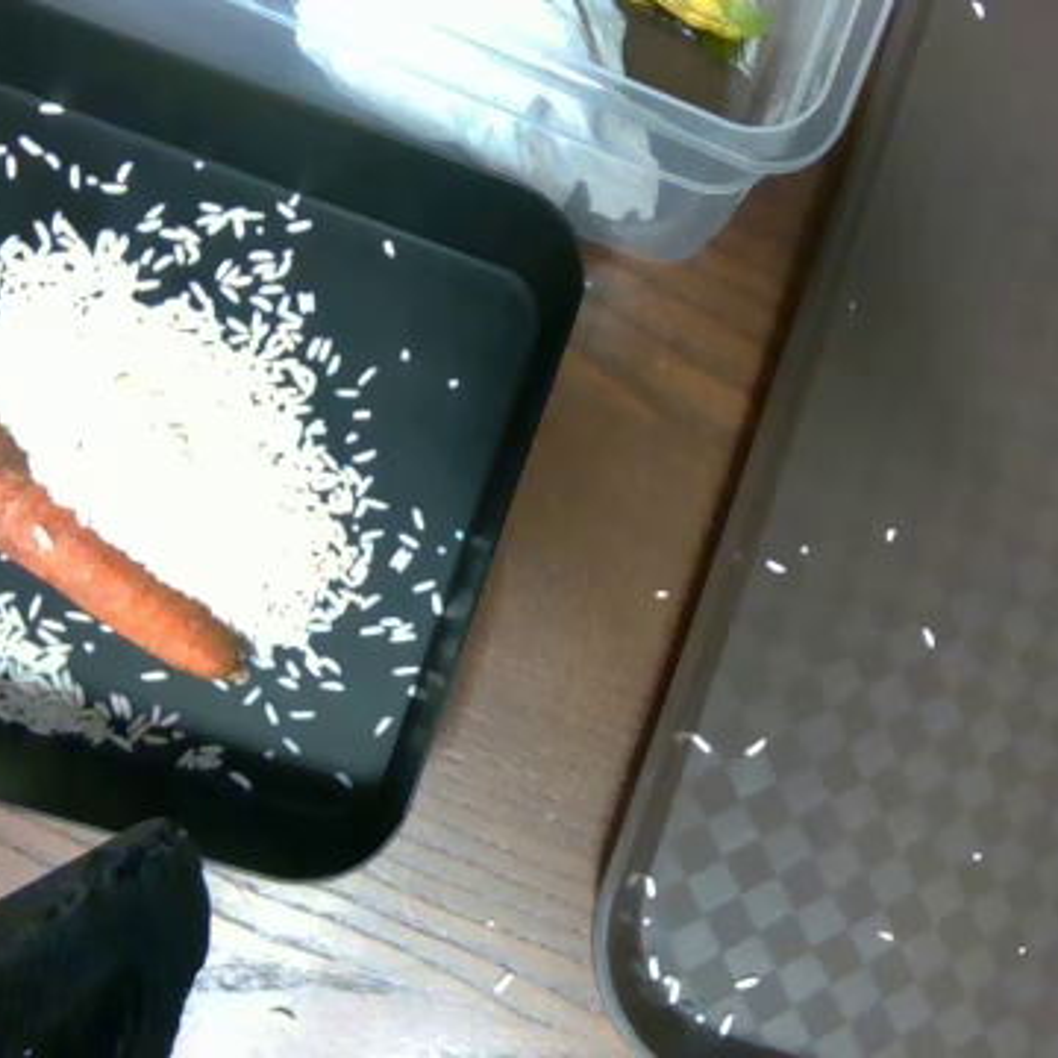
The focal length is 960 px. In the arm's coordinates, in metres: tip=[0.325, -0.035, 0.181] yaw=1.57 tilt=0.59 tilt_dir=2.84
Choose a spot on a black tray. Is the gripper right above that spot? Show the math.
Black tray: pixel (462, 298)
Where the gripper would land: (513, 711)
Error right in the image ≈ -0.018 m
Error up in the image ≈ 0.123 m
Image right, in the arm's axes = (cos(yaw), sin(yaw)) = (cos(1.57), sin(1.57)) = (0.001, 1.000)
Image up, in the arm's axes = (-sin(yaw), cos(yaw)) = (-1.000, 0.001)
Move = error right × image right + error up × image up = -0.018 × (0.001, 1.000) + 0.123 × (-1.000, 0.001) = (-0.123, -0.018) m
Target = tip + move = (0.325, -0.035) + (-0.123, -0.018) = (0.202, -0.053) m
Distance to move = √((-0.123)² + (-0.018)²) = 0.124 m
Lined up (within 0.02 m)? 0.124 ≥ 0.02, so no
